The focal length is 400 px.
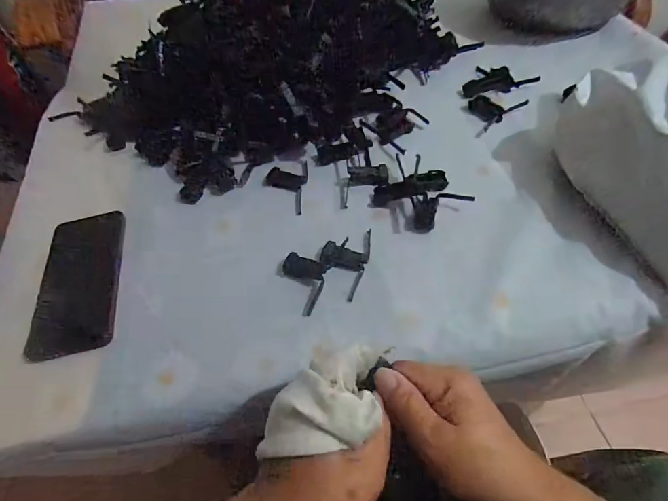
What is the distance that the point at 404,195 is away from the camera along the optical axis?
0.442 meters

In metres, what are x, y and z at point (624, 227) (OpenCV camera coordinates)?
(0.265, -0.021, 0.379)

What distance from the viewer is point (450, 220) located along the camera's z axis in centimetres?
42.0

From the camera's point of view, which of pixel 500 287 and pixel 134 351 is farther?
pixel 500 287

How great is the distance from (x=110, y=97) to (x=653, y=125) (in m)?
0.618

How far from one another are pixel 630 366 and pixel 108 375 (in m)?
0.480

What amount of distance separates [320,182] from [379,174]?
0.223ft

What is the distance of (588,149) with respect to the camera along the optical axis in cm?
40.6

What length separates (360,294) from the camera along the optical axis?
377mm

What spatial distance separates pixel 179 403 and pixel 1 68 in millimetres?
1589

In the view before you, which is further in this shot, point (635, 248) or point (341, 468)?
point (635, 248)

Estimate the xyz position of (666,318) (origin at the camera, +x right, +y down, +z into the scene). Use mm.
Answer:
(293, 60, 368)

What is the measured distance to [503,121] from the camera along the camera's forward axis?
0.511 meters

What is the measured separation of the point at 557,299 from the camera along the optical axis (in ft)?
1.206

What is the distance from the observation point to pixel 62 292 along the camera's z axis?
386mm

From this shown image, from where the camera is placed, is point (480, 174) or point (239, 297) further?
point (480, 174)

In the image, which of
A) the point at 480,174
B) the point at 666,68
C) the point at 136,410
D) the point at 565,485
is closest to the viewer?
the point at 565,485

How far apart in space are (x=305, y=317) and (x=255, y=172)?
0.202 m

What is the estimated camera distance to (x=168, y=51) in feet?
1.649

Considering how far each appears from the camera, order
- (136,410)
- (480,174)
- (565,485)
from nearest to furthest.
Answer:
1. (565,485)
2. (136,410)
3. (480,174)

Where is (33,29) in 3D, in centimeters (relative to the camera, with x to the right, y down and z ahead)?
(-69.7, -51.2, 88.6)

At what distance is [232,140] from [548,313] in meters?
0.390

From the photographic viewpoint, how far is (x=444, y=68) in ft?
1.909
